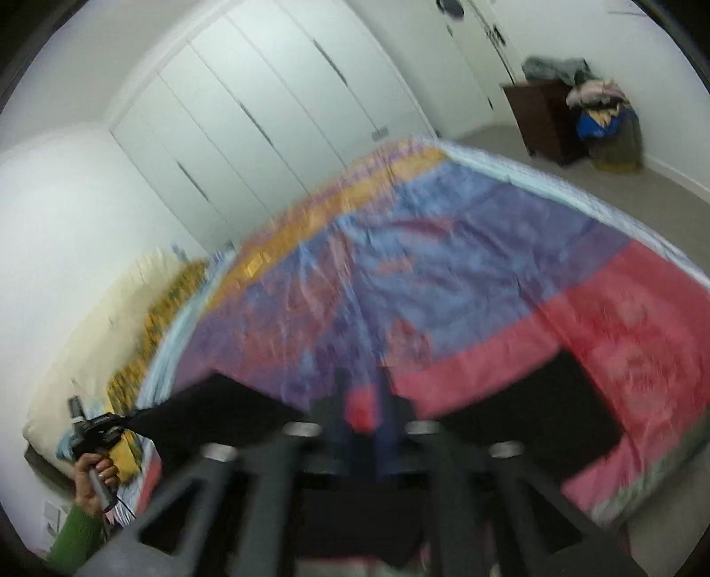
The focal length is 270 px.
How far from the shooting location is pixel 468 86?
1.921m

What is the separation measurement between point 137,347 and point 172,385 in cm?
61.1

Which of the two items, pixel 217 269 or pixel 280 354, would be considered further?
pixel 217 269

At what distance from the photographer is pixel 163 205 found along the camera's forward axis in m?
2.047

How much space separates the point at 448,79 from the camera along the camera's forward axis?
186.7 cm

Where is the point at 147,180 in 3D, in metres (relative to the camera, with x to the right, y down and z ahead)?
(-2.098, -1.228, 1.866)

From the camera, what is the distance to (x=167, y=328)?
3.613 feet

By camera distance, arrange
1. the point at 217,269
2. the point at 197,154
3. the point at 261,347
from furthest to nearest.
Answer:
the point at 197,154, the point at 217,269, the point at 261,347

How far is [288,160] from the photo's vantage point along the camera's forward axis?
2031mm

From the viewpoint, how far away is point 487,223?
0.457 m

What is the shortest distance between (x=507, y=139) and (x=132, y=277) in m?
3.071

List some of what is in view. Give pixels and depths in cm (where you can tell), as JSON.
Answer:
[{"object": "pants", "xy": [555, 409], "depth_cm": 20.1}, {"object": "bedspread", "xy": [444, 266], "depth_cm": 45.6}, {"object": "brown cabinet", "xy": [542, 120], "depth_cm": 108.4}, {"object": "carpet", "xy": [621, 195]}]

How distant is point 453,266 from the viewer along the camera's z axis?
0.444 metres

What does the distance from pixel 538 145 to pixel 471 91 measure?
1.294 metres

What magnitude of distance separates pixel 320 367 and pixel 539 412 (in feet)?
1.164

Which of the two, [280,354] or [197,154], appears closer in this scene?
[280,354]

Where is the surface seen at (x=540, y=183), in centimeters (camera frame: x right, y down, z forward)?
(37.7, -25.6, 44.1)

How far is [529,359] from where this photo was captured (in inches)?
10.43
